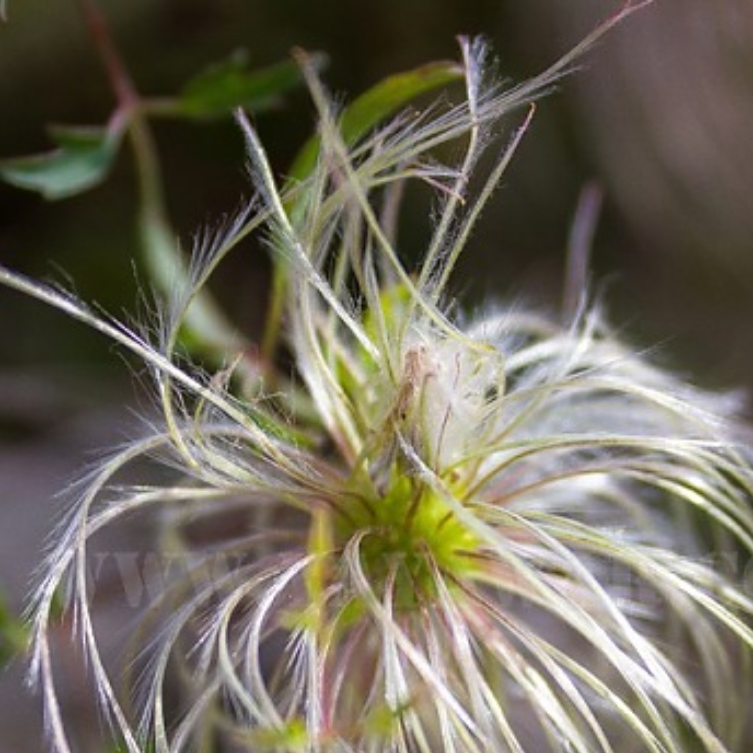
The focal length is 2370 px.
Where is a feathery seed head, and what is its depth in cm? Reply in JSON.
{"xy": [430, 605], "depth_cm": 15.9}
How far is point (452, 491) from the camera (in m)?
0.160
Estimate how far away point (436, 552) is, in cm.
15.8
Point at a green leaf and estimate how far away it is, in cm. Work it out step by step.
Pixel: (379, 106)
Edge pixels: (290, 167), (456, 62)
Size in the image = √((456 − 290)² + (167 − 62)²) = 196 px
Real size ≈ 1.3 cm
Distance from the camera = focal length × real size ÷ size in the image = 2370 × 1.3 ÷ 196 = 15.7 cm
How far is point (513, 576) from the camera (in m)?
0.162
